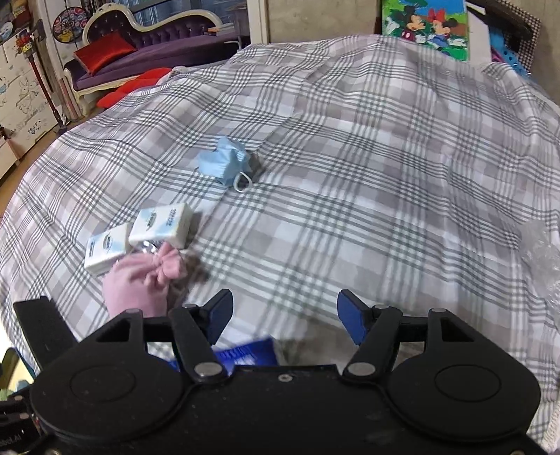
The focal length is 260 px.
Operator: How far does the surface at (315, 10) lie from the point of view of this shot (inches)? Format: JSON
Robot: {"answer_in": 20.9}
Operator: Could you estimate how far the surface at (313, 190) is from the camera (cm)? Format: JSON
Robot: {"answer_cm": 31.2}
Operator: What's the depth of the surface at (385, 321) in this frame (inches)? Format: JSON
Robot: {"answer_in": 3.2}
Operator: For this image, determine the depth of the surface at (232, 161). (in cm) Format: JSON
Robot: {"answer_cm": 29.0}
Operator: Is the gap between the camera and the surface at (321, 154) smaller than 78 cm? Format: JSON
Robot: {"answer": true}
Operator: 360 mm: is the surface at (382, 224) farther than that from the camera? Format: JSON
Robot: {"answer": false}
